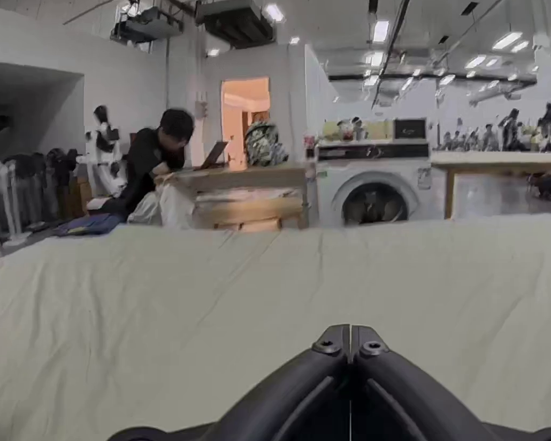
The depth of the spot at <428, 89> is 6.75 m.
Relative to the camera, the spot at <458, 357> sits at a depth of 0.34 m.
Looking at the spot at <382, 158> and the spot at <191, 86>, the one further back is the spot at <191, 86>.
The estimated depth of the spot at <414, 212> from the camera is 1.47 m.
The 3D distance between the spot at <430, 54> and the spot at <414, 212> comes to 7.95 m.
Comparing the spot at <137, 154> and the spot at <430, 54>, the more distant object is the spot at <430, 54>.
